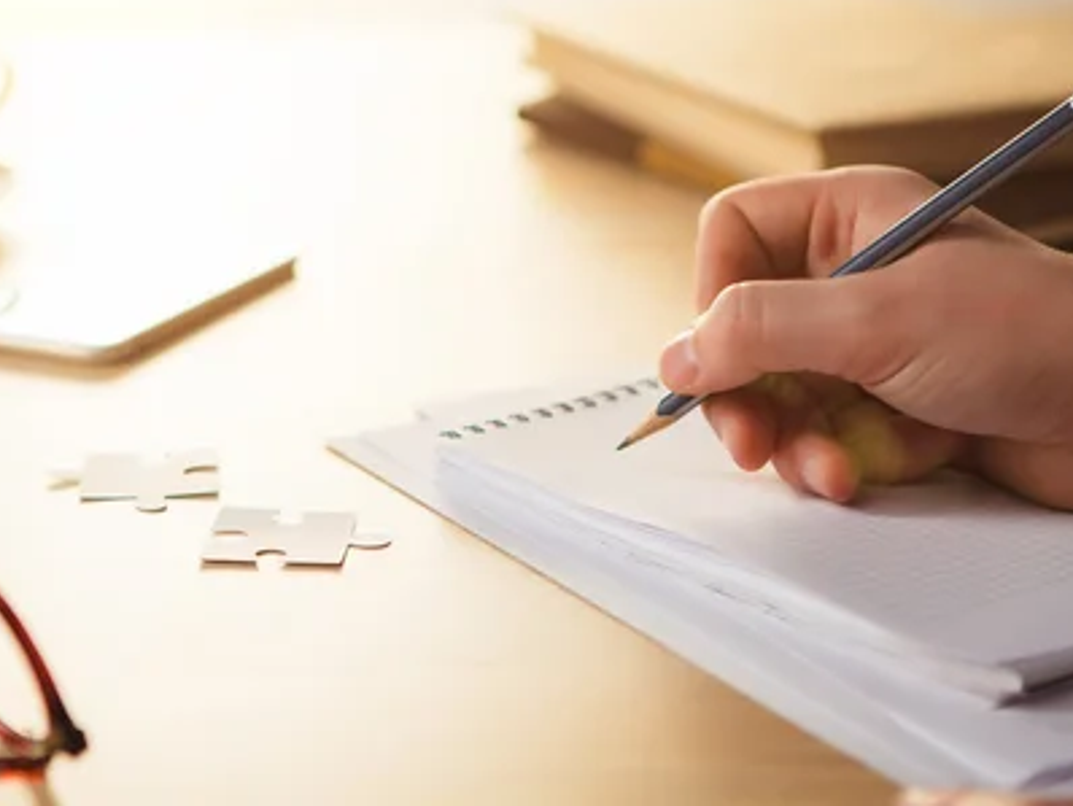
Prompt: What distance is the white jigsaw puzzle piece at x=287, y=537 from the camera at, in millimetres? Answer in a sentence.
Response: From where the picture was taken, the white jigsaw puzzle piece at x=287, y=537 is about 992 mm away.

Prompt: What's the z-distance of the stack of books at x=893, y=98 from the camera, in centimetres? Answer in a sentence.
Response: The distance from the camera to the stack of books at x=893, y=98 is 128.1 cm.

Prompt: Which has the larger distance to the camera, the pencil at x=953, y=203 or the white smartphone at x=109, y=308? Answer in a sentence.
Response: When the pencil at x=953, y=203 and the white smartphone at x=109, y=308 are compared by camera distance, the farther is the white smartphone.

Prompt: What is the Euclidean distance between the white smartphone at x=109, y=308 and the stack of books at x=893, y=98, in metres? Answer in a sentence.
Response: Measured point to point, the white smartphone at x=109, y=308 and the stack of books at x=893, y=98 are 0.303 m apart.

